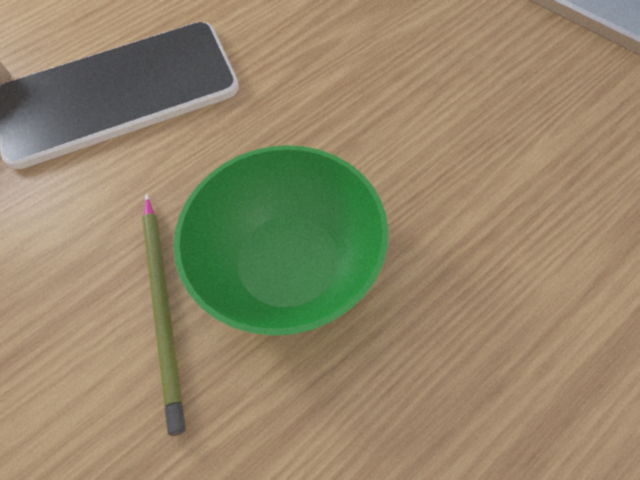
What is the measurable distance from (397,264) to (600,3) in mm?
243

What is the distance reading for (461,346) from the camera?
0.823 feet

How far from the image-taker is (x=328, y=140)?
0.32 meters

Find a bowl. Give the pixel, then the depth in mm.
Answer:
(281, 240), 279 mm

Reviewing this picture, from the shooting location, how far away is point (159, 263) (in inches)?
10.73

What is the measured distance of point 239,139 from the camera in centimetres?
31.9

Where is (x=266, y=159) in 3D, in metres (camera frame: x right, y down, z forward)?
(-0.029, -0.044, 0.271)

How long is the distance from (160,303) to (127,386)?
0.143ft

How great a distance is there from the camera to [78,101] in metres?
0.33

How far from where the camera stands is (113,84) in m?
0.34

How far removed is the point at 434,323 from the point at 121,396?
6.34 inches

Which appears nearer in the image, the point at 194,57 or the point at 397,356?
the point at 397,356

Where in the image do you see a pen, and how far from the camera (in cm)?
(163, 324), 25.5 cm

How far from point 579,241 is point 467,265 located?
0.06 meters

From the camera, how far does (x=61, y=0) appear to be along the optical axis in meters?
0.39

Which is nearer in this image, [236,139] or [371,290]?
[371,290]

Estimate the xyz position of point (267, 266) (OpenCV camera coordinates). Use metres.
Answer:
(-0.029, 0.014, 0.272)

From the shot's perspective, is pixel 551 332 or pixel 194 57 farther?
pixel 194 57

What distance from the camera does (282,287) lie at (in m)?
0.27
